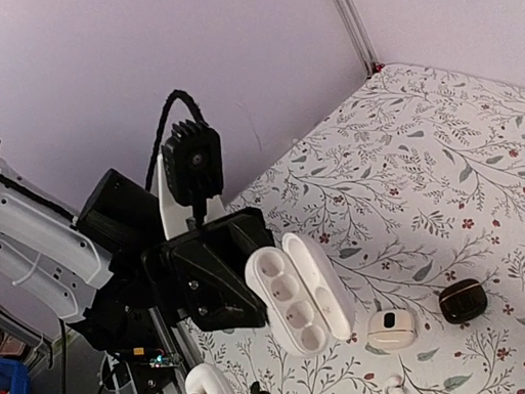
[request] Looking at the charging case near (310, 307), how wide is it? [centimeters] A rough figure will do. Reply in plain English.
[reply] Maybe 4 cm.
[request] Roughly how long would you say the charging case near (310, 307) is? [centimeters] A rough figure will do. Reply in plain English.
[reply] Best guess, 6 cm.
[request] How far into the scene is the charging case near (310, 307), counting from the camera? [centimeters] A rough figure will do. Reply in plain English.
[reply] Estimated at 18 cm.
